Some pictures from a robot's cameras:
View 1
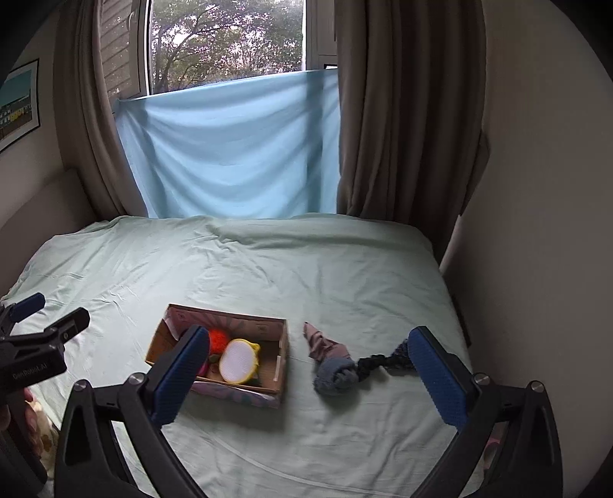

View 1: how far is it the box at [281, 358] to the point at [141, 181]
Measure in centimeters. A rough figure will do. About 132 centimeters, straight-line.
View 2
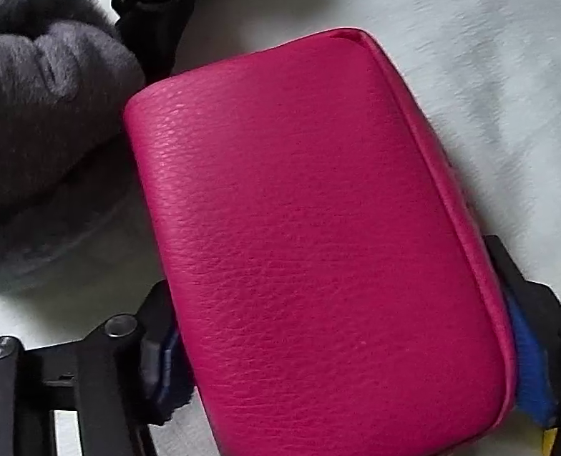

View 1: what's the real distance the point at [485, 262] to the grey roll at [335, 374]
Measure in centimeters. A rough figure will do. The distance is about 62 centimeters.
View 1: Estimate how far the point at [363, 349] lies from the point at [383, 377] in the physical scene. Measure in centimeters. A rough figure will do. Just about 9 centimeters.
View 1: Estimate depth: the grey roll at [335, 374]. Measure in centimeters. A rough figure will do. I'd estimate 41 centimeters.
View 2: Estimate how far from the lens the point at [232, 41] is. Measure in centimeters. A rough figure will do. Approximately 12 centimeters.
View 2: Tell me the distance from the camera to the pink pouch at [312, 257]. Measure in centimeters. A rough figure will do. Maybe 8 centimeters.
